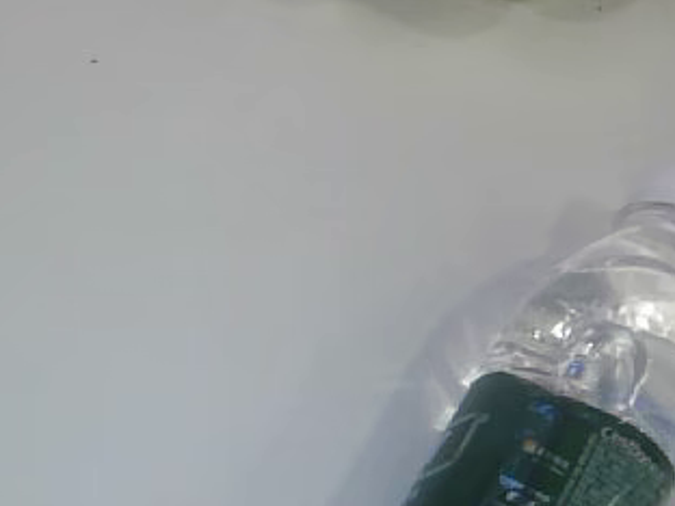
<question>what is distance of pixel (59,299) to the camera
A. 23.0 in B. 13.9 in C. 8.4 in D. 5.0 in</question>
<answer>B. 13.9 in</answer>
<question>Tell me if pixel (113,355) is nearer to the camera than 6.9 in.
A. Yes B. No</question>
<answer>B. No</answer>
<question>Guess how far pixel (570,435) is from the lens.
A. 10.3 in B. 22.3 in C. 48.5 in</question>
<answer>A. 10.3 in</answer>
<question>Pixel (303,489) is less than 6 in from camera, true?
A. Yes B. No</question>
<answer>B. No</answer>
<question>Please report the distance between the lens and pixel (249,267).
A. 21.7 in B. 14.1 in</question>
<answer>B. 14.1 in</answer>
